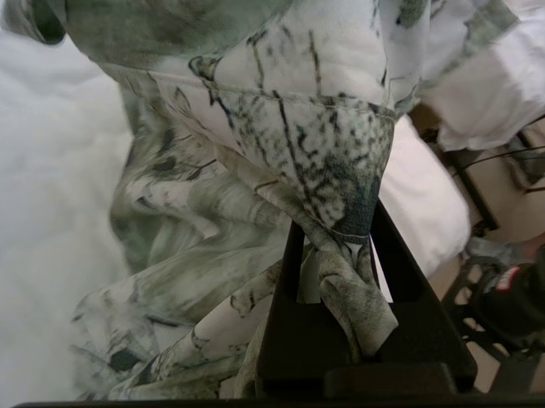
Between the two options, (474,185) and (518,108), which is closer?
(518,108)

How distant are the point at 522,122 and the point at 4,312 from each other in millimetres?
1119

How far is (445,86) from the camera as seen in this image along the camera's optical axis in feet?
3.271

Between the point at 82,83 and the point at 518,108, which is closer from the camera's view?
the point at 82,83

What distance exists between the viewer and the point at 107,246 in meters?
0.377

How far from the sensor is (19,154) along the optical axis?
370mm

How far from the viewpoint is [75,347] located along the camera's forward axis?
0.344 m

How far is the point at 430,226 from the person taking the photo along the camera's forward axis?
1.788 ft

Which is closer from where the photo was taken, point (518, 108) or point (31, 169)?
point (31, 169)

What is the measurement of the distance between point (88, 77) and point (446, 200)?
0.520 meters

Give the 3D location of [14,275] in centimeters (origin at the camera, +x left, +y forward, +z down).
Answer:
(22.8, 34.4, 6.4)

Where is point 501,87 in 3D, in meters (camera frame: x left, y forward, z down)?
(-0.569, 0.869, -0.290)

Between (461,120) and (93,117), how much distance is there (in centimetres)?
97.4

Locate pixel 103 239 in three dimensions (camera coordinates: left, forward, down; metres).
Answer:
(0.167, 0.378, 0.036)

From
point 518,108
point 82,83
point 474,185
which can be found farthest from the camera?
point 474,185

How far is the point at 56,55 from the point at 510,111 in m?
0.968

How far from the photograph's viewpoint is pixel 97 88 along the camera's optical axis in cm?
41.1

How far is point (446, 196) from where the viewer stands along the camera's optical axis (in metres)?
0.575

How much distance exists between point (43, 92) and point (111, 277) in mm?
202

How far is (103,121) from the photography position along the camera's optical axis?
0.401 meters

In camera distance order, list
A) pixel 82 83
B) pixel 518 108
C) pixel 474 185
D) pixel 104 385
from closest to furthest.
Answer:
pixel 104 385 → pixel 82 83 → pixel 518 108 → pixel 474 185

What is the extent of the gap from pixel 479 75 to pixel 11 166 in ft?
3.252

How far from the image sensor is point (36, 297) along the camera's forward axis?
0.345m
